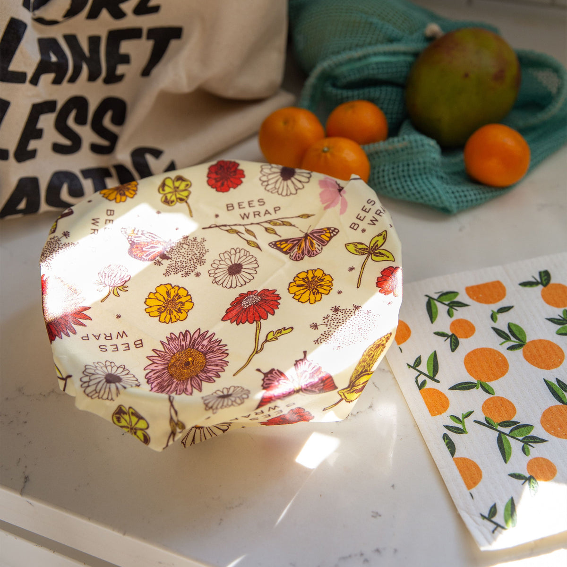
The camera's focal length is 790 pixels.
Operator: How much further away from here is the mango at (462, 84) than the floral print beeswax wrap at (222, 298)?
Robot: about 11.0 cm
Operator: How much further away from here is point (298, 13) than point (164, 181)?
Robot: about 17.9 cm
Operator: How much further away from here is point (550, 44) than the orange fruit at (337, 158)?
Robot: about 17.6 cm
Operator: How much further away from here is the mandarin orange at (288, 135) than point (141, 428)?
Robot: about 19.8 cm
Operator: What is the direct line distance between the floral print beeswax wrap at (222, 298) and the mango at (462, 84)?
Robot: about 27.8 cm
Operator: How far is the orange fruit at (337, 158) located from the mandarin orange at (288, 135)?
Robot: about 5.6 cm
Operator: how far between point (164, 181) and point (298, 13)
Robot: about 27.7 cm
